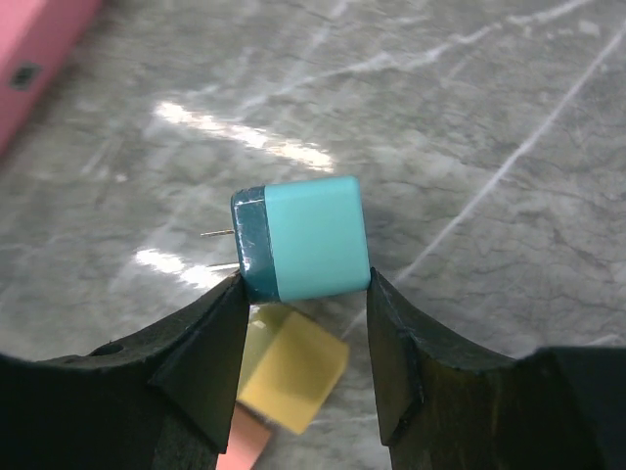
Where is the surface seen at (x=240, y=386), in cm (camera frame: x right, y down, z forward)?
(-3.4, 6.6, 16.4)

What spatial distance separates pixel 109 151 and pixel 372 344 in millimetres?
169

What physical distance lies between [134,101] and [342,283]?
15.0 centimetres

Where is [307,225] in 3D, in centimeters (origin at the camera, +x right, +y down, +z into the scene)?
(-0.4, -0.2, 12.9)

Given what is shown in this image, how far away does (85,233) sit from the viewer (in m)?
0.204

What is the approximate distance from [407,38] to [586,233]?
0.388 feet

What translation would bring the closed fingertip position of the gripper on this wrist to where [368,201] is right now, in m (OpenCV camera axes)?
(0.028, -0.033, 0.032)

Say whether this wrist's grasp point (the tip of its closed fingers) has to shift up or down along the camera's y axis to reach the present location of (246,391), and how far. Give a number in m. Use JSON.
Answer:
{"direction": "down", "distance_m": 0.049}

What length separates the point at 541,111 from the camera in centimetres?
16.8

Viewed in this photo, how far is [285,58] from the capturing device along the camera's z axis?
0.607ft

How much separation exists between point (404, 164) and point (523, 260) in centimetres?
6.8

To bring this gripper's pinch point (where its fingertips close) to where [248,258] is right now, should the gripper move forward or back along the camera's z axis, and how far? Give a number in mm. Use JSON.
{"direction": "back", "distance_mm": 18}

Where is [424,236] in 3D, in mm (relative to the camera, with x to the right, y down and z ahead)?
(48, 2, 177)

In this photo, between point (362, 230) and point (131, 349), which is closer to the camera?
point (131, 349)

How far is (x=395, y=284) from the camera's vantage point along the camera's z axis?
180 mm

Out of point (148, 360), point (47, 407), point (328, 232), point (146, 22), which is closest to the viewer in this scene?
point (47, 407)

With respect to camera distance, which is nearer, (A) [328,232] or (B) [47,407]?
(B) [47,407]

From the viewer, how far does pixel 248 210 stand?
0.430 ft

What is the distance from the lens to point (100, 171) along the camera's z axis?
0.202 meters

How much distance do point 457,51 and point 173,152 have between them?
144 mm

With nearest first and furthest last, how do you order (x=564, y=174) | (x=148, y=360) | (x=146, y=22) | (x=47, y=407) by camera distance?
(x=47, y=407) → (x=148, y=360) → (x=564, y=174) → (x=146, y=22)

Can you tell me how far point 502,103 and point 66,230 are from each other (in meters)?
0.228

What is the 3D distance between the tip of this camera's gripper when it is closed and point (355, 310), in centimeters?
4.4

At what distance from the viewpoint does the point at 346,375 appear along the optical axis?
18.5cm

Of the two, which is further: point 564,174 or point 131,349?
point 564,174

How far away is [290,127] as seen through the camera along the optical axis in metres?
0.186

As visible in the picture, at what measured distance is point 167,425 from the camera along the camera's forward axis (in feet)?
0.229
